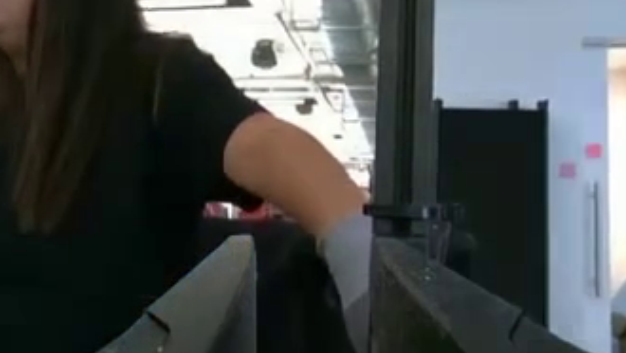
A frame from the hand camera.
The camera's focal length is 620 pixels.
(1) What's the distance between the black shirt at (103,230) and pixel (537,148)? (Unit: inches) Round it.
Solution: 115 in
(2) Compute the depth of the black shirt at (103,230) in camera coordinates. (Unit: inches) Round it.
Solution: 26 in
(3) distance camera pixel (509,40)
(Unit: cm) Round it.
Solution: 354 cm
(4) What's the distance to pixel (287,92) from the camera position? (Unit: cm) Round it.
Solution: 435 cm
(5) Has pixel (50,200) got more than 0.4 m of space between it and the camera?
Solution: Yep
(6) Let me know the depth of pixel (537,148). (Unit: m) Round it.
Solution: 3.24 m
